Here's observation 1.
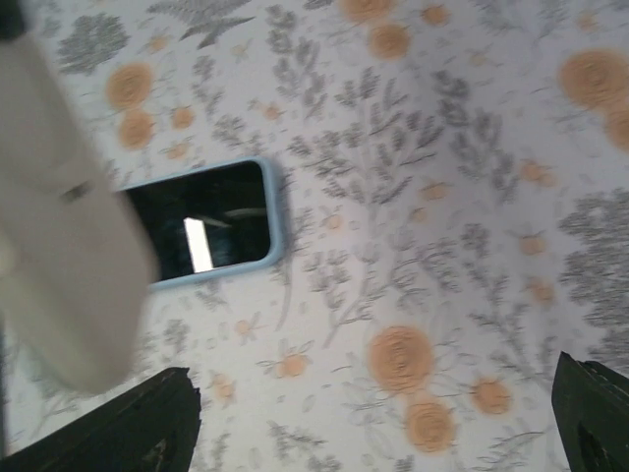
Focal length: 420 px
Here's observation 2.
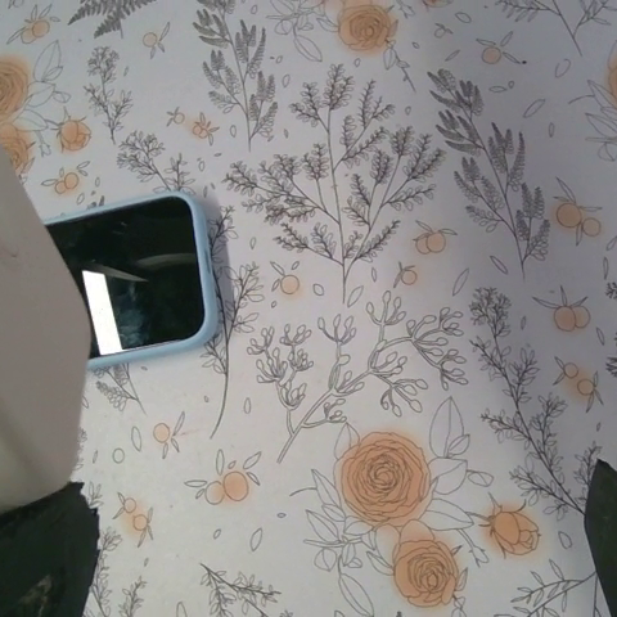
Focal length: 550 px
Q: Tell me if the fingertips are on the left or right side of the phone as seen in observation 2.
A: Right
